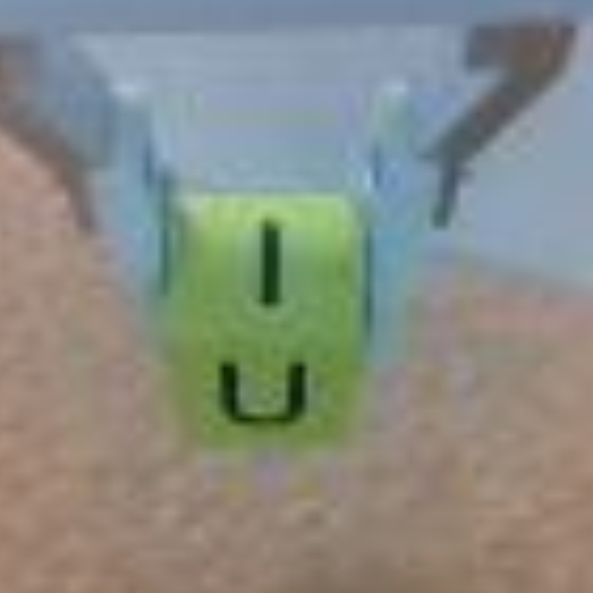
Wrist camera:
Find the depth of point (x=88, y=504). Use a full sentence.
The z-distance from the camera to point (x=88, y=504) is 22.5 cm.

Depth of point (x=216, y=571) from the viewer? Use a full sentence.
The depth of point (x=216, y=571) is 21.7 cm.

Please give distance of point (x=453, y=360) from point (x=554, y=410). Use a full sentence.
The distance from point (x=453, y=360) to point (x=554, y=410) is 3.0 cm.

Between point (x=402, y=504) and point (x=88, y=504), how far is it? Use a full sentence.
The distance from point (x=88, y=504) to point (x=402, y=504) is 8.0 cm.

